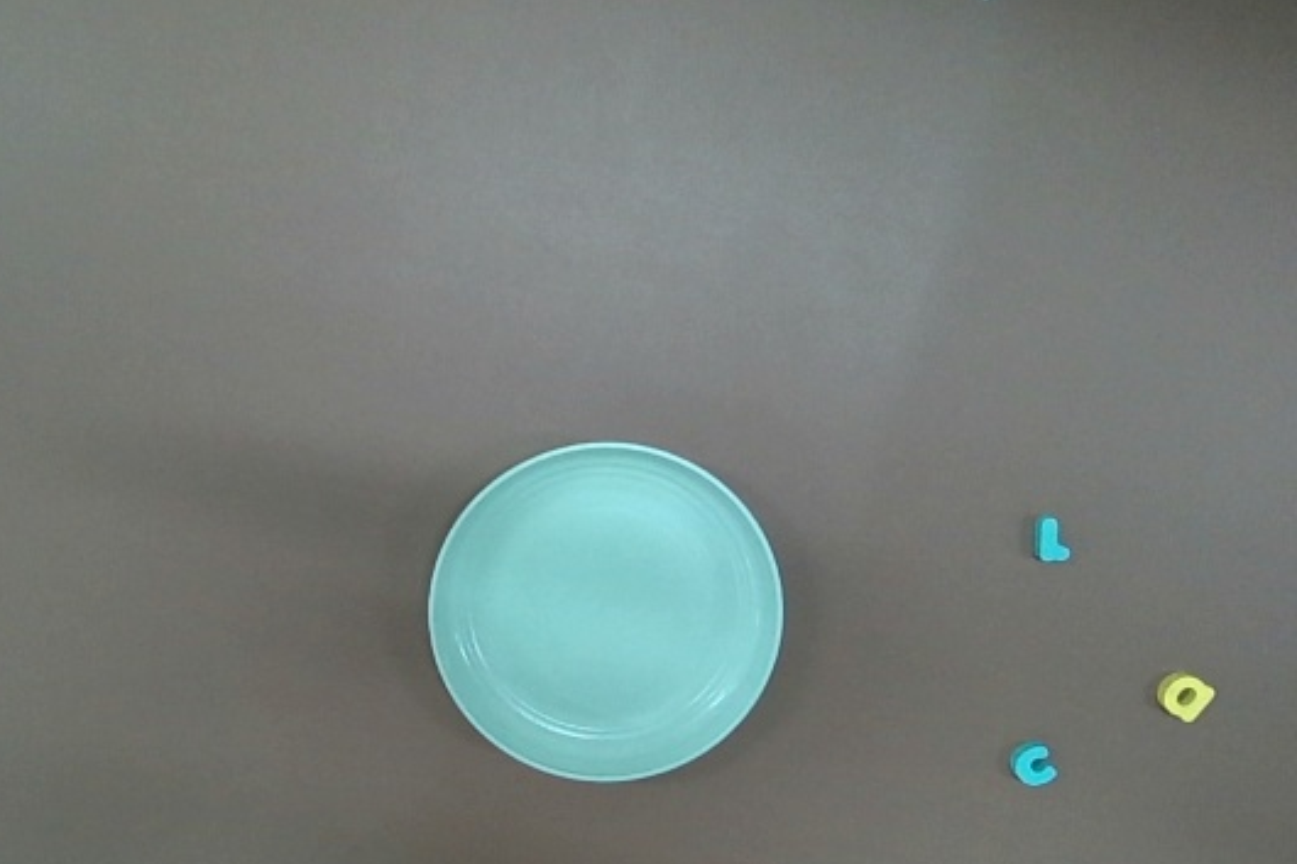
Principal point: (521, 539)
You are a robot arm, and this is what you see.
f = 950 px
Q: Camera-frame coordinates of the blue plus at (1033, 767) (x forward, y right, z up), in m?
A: (0.560, 0.305, -0.136)
